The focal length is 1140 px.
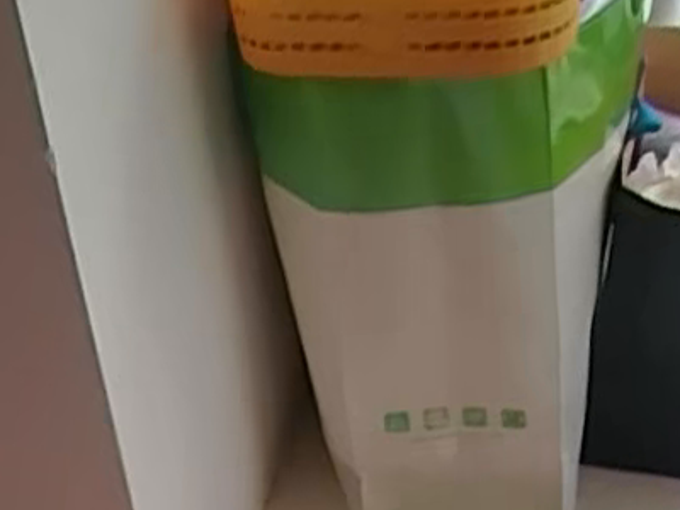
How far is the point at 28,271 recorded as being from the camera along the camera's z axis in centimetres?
58.9

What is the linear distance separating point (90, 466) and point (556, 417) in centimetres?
32.2

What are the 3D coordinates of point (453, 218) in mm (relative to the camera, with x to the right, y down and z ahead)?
(70, -23, 700)

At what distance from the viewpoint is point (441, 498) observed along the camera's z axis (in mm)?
829

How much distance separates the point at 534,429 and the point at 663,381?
10.7 centimetres

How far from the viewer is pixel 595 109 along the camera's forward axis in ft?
2.594

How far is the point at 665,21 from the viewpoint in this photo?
1041 millimetres

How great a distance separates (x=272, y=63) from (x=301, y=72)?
0.018 metres

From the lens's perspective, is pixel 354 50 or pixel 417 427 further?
pixel 417 427

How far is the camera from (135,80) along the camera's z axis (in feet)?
2.381

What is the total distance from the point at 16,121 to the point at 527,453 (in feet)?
1.456

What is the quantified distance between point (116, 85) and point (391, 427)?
0.970 ft

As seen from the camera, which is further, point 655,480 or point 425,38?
point 655,480

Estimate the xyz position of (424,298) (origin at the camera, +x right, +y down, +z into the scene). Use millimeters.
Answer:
(55, 29, 747)

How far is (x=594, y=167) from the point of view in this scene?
71.5 cm

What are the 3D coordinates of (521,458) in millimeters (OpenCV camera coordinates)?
(129, 145, 805)

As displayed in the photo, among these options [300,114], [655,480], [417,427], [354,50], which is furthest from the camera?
[655,480]

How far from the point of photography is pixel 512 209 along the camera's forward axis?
0.698 m

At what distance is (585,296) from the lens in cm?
76.5

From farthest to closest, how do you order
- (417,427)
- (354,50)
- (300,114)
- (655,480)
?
(655,480), (417,427), (300,114), (354,50)

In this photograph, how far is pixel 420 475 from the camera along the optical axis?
0.820 metres

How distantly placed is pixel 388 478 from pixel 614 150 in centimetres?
28.5

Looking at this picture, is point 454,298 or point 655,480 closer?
point 454,298
